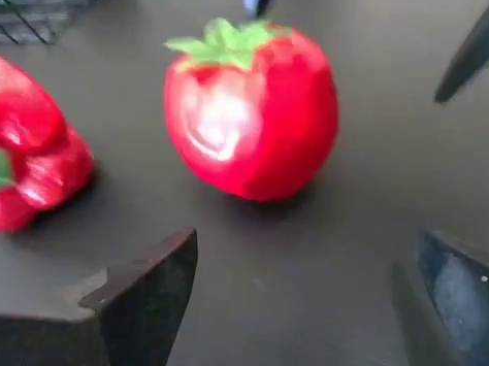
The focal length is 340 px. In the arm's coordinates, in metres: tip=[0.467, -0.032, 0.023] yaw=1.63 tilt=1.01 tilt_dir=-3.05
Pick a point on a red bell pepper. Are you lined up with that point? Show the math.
Red bell pepper: at (20, 164)
Spot straight below the gripper: (309, 275)
Error right in the picture ≈ -0.116 m
Error up in the picture ≈ 0.038 m
Picture right, in the arm's axes = (cos(yaw), sin(yaw)) = (cos(1.63), sin(1.63)) = (-0.059, 0.998)
Picture up, in the arm's axes = (-sin(yaw), cos(yaw)) = (-0.998, -0.059)
Move = error right × picture right + error up × picture up = -0.116 × (-0.059, 0.998) + 0.038 × (-0.998, -0.059) = (-0.031, -0.118) m
Target = tip + move = (0.467, -0.032) + (-0.031, -0.118) = (0.436, -0.150) m
Length of the move = √((-0.031)² + (-0.118)²) = 0.122 m
Lined up (within 0.02 m)? 0.122 ≥ 0.02, so no
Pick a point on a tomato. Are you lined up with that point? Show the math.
Tomato: at (251, 97)
Spot straight below the gripper: (309, 275)
Error right in the picture ≈ -0.015 m
Error up in the picture ≈ 0.027 m
Picture right, in the arm's axes = (cos(yaw), sin(yaw)) = (cos(1.63), sin(1.63)) = (-0.059, 0.998)
Picture up, in the arm's axes = (-sin(yaw), cos(yaw)) = (-0.998, -0.059)
Move = error right × picture right + error up × picture up = -0.015 × (-0.059, 0.998) + 0.027 × (-0.998, -0.059) = (-0.026, -0.017) m
Target = tip + move = (0.467, -0.032) + (-0.026, -0.017) = (0.441, -0.049) m
Length of the move = √((-0.026)² + (-0.017)²) = 0.031 m
Lined up (within 0.02 m)? 0.031 ≥ 0.02, so no
